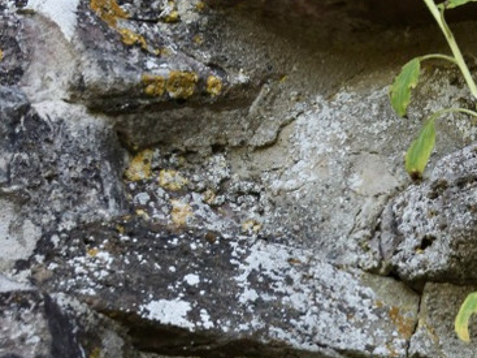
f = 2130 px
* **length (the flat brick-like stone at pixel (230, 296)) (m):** 0.3
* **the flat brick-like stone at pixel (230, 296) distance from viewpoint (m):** 1.7
